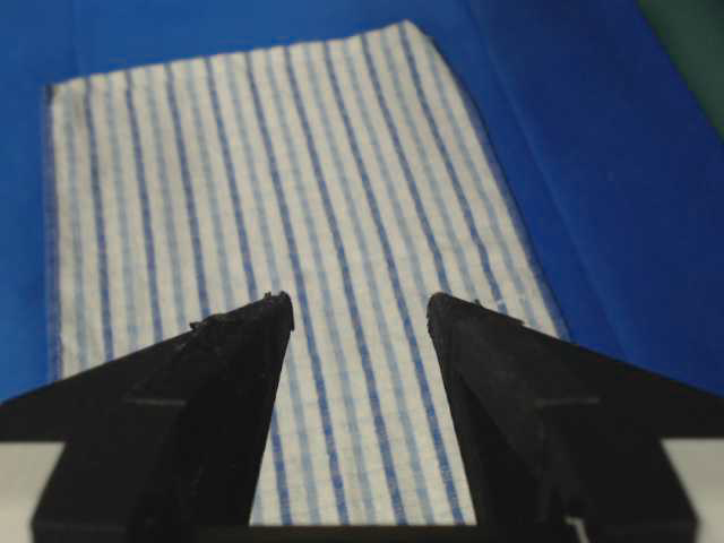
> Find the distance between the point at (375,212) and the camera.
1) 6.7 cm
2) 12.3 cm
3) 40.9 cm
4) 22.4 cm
3
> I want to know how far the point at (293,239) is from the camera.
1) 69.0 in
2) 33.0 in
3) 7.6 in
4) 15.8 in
4
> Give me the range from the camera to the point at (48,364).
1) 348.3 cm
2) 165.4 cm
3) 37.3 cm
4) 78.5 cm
3
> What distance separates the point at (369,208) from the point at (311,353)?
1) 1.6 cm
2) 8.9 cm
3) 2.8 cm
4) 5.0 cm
2
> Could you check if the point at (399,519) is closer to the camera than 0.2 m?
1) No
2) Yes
1
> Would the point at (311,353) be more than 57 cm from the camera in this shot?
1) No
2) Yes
1
